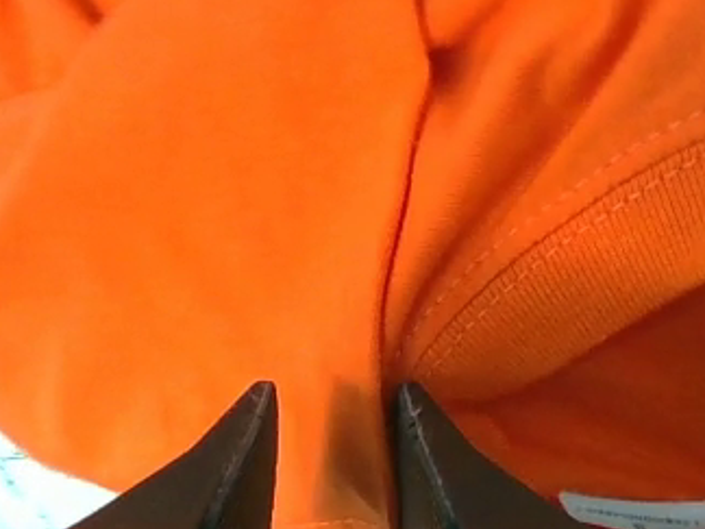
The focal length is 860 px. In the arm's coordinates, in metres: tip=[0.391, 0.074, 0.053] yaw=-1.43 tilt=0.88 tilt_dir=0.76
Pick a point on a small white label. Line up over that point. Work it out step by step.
Small white label: pixel (686, 523)
Going straight down, the gripper lands at: (349, 391)
Error right in the image ≈ 0.054 m
Error up in the image ≈ -0.019 m
Image right, in the arm's axes = (cos(yaw), sin(yaw)) = (cos(-1.43), sin(-1.43)) = (0.140, -0.990)
Image up, in the arm's axes = (-sin(yaw), cos(yaw)) = (0.990, 0.140)
Move = error right * image right + error up * image up = 0.054 * (0.140, -0.990) + (-0.019) * (0.990, 0.140) = (-0.011, -0.056) m
New position = tip + move = (0.391, 0.074) + (-0.011, -0.056) = (0.380, 0.018) m
Distance to move = sqrt((-0.011)^2 + (-0.056)^2) = 0.057 m
Already lined up (within 0.02 m)? 0.057 >= 0.02, so no
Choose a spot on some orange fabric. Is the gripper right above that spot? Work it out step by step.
Orange fabric: pixel (495, 105)
Going straight down, the gripper lands at: (349, 391)
Error right in the image ≈ 0.019 m
Error up in the image ≈ 0.050 m
Image right, in the arm's axes = (cos(yaw), sin(yaw)) = (cos(-1.43), sin(-1.43)) = (0.140, -0.990)
Image up, in the arm's axes = (-sin(yaw), cos(yaw)) = (0.990, 0.140)
Move = error right * image right + error up * image up = 0.019 * (0.140, -0.990) + 0.050 * (0.990, 0.140) = (0.052, -0.012) m
New position = tip + move = (0.391, 0.074) + (0.052, -0.012) = (0.443, 0.062) m
Distance to move = sqrt(0.052^2 + (-0.012)^2) = 0.053 m
Lined up (within 0.02 m)? 0.053 >= 0.02, so no
